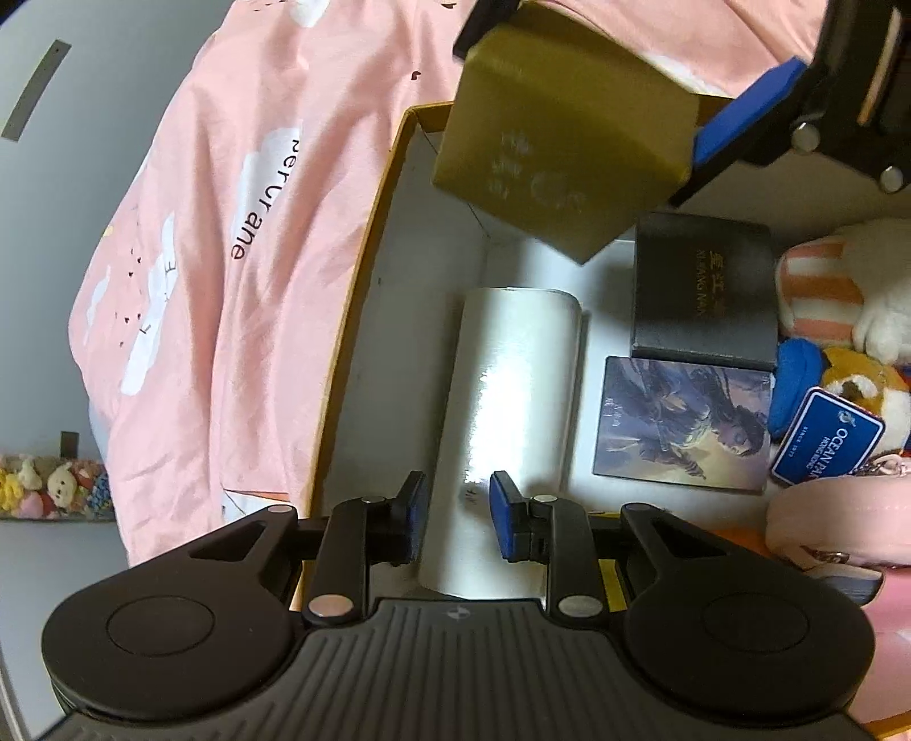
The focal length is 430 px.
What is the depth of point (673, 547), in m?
0.082
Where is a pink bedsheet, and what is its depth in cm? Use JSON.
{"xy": [227, 227], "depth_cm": 35.7}
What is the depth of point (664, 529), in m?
0.086
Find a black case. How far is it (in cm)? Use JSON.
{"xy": [703, 297], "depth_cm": 17.2}
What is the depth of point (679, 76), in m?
0.208
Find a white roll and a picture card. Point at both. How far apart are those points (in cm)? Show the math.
White roll: at (512, 422), depth ~ 20.2 cm
Picture card: at (683, 425), depth ~ 17.6 cm
Offset in the image plane ~ 7.7 cm
Depth offset = 20.2 - 17.6 = 2.6 cm
Total distance = sqrt(offset in the image plane**2 + depth offset**2) = sqrt(7.7**2 + 2.6**2) = 8.1 cm
